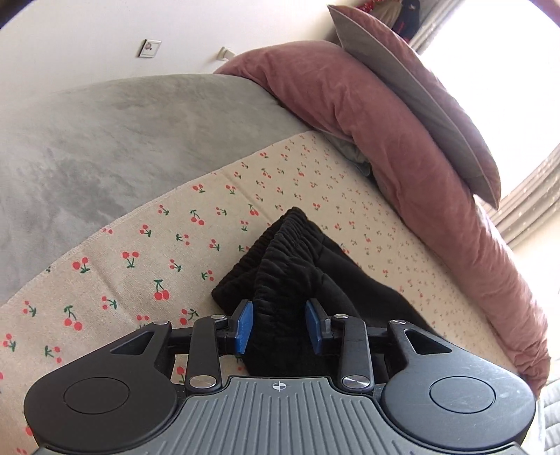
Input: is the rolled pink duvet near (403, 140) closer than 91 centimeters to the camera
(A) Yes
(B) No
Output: A
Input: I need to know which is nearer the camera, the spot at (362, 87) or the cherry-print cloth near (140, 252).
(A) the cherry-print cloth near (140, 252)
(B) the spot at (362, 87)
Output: A
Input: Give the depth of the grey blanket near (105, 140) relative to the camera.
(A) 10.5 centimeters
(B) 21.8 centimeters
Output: B
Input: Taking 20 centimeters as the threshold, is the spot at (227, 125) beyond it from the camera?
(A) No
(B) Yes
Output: B
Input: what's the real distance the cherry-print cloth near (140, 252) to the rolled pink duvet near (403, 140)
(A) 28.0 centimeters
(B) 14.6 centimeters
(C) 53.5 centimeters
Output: C
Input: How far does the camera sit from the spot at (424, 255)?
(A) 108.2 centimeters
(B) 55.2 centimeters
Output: B
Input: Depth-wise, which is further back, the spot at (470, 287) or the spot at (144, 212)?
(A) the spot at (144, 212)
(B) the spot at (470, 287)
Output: B
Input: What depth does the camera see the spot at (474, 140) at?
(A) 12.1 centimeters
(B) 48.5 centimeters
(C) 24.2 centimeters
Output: B
